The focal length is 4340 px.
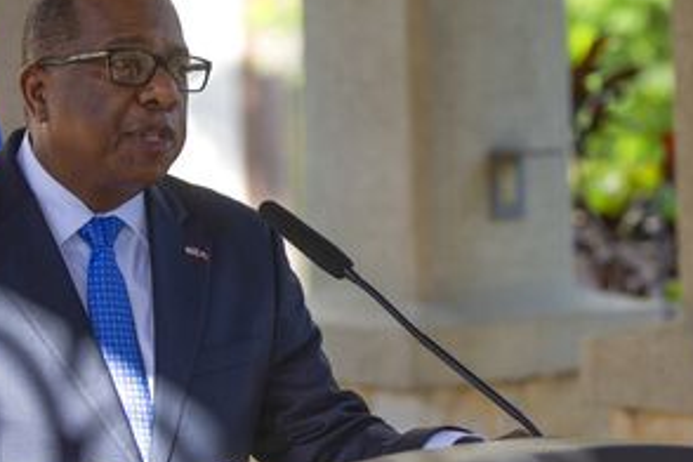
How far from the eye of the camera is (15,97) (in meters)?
10.5

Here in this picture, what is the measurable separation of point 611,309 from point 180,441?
9.62 m

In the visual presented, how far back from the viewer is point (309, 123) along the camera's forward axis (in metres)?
15.7

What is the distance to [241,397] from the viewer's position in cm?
627

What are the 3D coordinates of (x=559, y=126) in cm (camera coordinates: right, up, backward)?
(77, 38, -1560)

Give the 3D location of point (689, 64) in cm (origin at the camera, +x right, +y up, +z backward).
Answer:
(91, 44, -1153)

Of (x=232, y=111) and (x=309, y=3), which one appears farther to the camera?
(x=232, y=111)

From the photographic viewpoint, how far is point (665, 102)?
2885cm

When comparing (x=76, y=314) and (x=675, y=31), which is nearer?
(x=76, y=314)

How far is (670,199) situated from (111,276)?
1204cm

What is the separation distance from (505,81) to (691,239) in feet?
12.1

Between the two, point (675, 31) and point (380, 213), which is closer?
point (675, 31)

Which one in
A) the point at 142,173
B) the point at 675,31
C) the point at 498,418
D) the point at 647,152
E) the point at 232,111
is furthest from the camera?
the point at 232,111

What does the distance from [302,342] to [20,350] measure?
645mm

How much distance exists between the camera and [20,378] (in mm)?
5995

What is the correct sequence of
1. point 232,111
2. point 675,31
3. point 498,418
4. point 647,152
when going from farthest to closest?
1. point 232,111
2. point 647,152
3. point 498,418
4. point 675,31

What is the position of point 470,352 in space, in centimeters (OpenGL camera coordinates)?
(42, -41, -1480)

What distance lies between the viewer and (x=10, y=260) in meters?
6.10

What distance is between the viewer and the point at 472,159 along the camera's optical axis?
49.8 ft

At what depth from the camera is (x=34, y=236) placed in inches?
242

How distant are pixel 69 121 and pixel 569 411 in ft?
30.6

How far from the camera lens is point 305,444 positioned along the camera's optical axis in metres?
6.41

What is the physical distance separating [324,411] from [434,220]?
8726 mm
